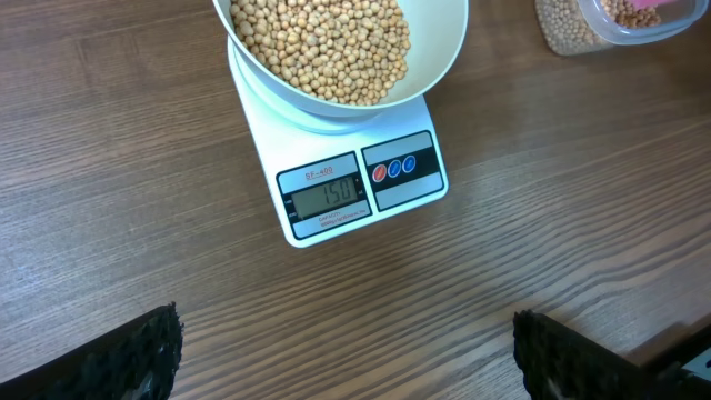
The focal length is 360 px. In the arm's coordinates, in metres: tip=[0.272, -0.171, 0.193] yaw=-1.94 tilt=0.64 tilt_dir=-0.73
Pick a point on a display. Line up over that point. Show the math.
Display: at (331, 195)
Where the gripper would land: (290, 275)
Error right in the image: about 0.030 m
Error up in the image: about 0.065 m
Image right, in the arm's axes = (cos(yaw), sin(yaw)) = (cos(-1.94), sin(-1.94)) = (-0.361, -0.933)
Image up, in the arm's axes = (-sin(yaw), cos(yaw)) = (0.933, -0.361)
Move = error right * image right + error up * image up = 0.030 * (-0.361, -0.933) + 0.065 * (0.933, -0.361) = (0.050, -0.051) m
Target = tip + move = (0.272, -0.171) + (0.050, -0.051) = (0.322, -0.222) m
Length of the move = sqrt(0.050^2 + (-0.051)^2) = 0.071 m
Already lined up (within 0.02 m)? 0.071 >= 0.02, so no
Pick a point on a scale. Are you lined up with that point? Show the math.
Scale: at (353, 168)
Where the gripper would land: (290, 275)
Error right in the image: about 0.047 m
Error up in the image: about 0.087 m
Image right, in the arm's axes = (cos(yaw), sin(yaw)) = (cos(-1.94), sin(-1.94)) = (-0.361, -0.933)
Image up, in the arm's axes = (-sin(yaw), cos(yaw)) = (0.933, -0.361)
Move = error right * image right + error up * image up = 0.047 * (-0.361, -0.933) + 0.087 * (0.933, -0.361) = (0.064, -0.075) m
Target = tip + move = (0.272, -0.171) + (0.064, -0.075) = (0.336, -0.246) m
Length of the move = sqrt(0.064^2 + (-0.075)^2) = 0.099 m
Lined up (within 0.02 m)? 0.099 >= 0.02, so no
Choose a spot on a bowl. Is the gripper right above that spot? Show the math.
Bowl: at (438, 18)
Where the gripper would land: (290, 275)
Error right in the image: about 0.095 m
Error up in the image: about 0.191 m
Image right, in the arm's axes = (cos(yaw), sin(yaw)) = (cos(-1.94), sin(-1.94)) = (-0.361, -0.933)
Image up, in the arm's axes = (-sin(yaw), cos(yaw)) = (0.933, -0.361)
Move = error right * image right + error up * image up = 0.095 * (-0.361, -0.933) + 0.191 * (0.933, -0.361) = (0.144, -0.158) m
Target = tip + move = (0.272, -0.171) + (0.144, -0.158) = (0.416, -0.329) m
Length of the move = sqrt(0.144^2 + (-0.158)^2) = 0.214 m
Lined up (within 0.02 m)? 0.214 >= 0.02, so no
